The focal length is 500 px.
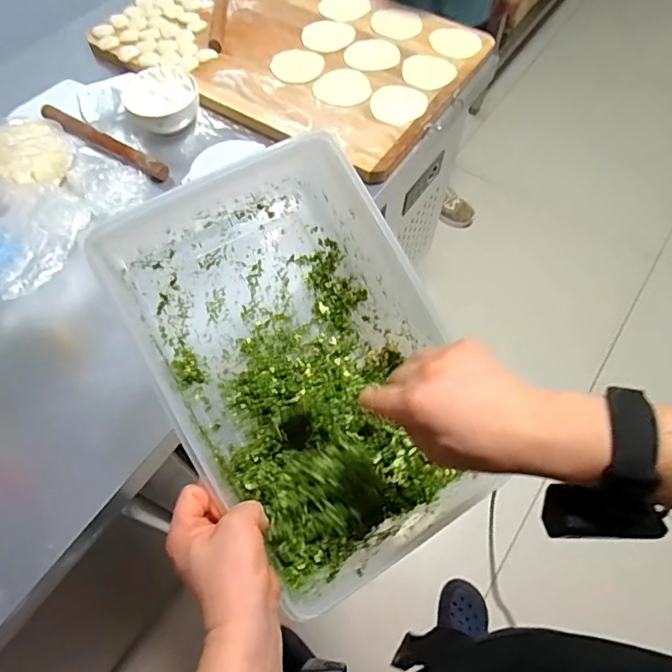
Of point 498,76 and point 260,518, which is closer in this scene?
point 260,518

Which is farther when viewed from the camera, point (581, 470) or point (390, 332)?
point (390, 332)

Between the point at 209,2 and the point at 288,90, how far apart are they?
302 millimetres

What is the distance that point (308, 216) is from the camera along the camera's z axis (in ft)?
1.802

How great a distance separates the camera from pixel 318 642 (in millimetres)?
1170

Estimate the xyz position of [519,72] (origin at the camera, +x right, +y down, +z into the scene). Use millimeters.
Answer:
(682, -984, 1866)

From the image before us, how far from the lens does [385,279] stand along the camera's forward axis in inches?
19.67

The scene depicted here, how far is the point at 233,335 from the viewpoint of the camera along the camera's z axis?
1.699 ft

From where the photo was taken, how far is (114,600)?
1.014m

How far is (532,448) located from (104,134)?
0.829 meters

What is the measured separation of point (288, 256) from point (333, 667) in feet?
1.216

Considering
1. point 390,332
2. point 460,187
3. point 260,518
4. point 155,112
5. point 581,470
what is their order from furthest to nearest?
point 460,187 → point 155,112 → point 390,332 → point 260,518 → point 581,470

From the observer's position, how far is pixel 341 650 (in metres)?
1.174

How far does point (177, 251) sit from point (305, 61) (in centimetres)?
56.1

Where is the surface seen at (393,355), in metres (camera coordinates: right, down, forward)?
(0.063, 0.020, 0.547)

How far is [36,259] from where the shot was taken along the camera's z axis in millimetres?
681

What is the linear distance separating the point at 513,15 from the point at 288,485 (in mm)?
1837

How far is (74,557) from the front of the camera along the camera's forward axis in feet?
1.914

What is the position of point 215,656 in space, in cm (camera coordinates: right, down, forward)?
(-7.7, 20.4, 32.2)

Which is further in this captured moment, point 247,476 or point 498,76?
point 498,76

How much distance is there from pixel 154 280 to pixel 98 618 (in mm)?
823

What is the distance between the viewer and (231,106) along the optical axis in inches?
32.88

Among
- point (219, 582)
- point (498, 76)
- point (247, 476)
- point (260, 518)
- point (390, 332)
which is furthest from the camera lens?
point (498, 76)
